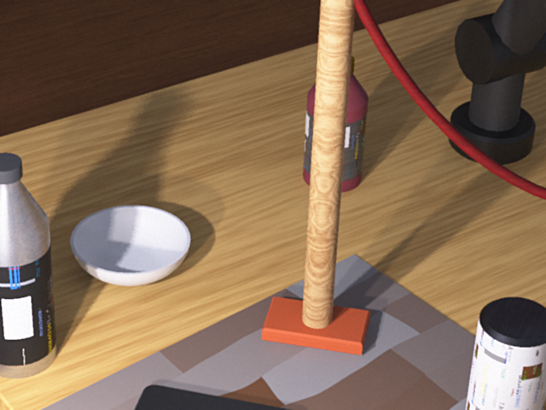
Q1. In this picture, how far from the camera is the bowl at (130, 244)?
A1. about 1.5 m

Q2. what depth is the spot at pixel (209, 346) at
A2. about 1.4 m

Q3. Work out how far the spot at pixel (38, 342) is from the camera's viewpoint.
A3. about 1.3 m

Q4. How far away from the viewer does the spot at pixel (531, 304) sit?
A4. about 1.3 m

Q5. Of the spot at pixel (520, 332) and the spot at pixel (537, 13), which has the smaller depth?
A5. the spot at pixel (520, 332)

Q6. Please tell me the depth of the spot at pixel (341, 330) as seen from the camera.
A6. about 1.4 m

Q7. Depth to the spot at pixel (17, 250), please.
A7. about 1.3 m

